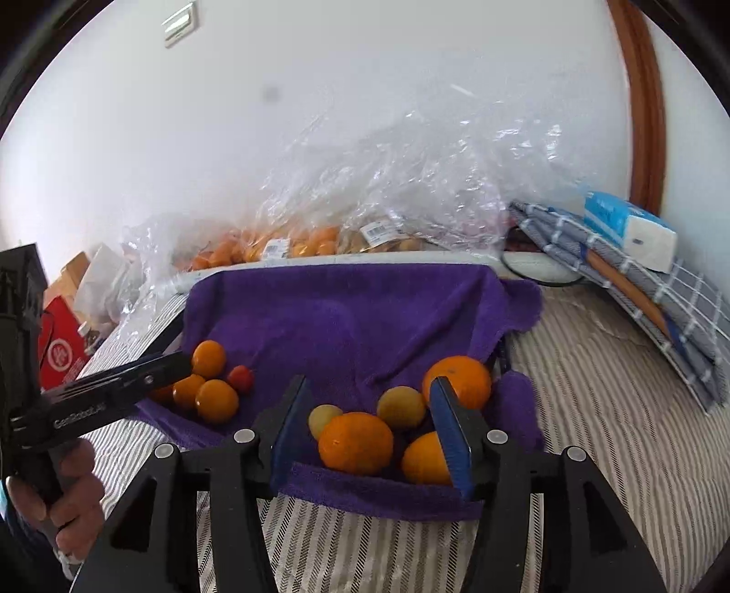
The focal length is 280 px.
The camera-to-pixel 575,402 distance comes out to 152 mm.
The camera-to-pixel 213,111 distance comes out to 342 mm.
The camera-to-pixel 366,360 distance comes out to 210 mm.
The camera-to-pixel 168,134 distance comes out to 363 mm.
